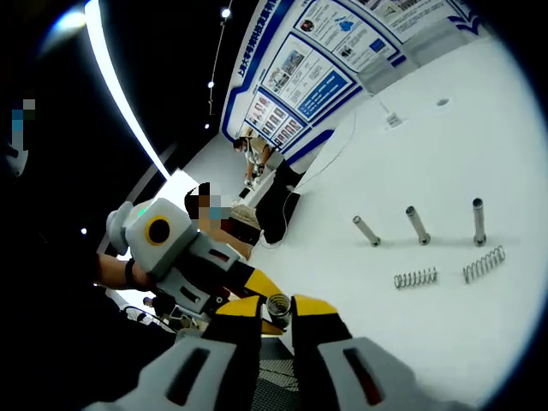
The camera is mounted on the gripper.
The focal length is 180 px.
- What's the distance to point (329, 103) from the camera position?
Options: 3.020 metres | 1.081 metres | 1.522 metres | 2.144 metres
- 2.144 metres
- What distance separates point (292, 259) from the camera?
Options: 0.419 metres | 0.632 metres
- 0.419 metres
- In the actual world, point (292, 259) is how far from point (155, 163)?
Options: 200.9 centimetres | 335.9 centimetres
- 335.9 centimetres
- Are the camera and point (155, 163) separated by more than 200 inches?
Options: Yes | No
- No
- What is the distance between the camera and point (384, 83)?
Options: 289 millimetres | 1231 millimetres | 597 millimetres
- 1231 millimetres
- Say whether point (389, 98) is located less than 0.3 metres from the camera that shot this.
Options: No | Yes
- No
